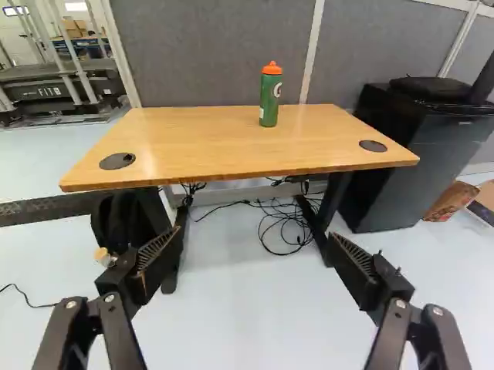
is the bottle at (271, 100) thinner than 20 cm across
yes

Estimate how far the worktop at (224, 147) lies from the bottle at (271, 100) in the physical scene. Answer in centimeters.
Straight line: 26.1 cm.

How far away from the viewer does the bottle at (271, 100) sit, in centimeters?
That's 66.9 cm.

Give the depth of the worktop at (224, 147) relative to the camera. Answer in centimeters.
Roughly 59.1 cm.

